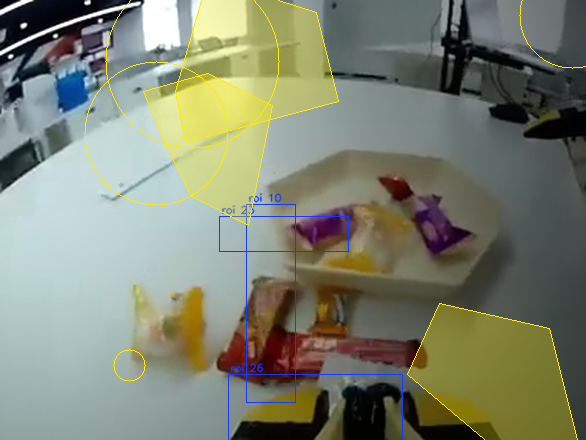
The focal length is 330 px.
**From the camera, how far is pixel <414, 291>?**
about 20.2 cm

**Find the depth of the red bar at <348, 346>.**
about 17.9 cm

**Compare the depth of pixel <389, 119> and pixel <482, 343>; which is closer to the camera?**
pixel <482, 343>

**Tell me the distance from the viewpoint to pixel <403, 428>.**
about 7.0 cm

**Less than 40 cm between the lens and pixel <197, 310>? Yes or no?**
yes

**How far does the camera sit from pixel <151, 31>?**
about 498.7 cm

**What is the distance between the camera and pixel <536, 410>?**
about 12.7 cm

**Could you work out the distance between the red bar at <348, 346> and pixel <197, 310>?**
about 9.7 cm

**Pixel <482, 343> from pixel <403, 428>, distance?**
about 14.4 cm

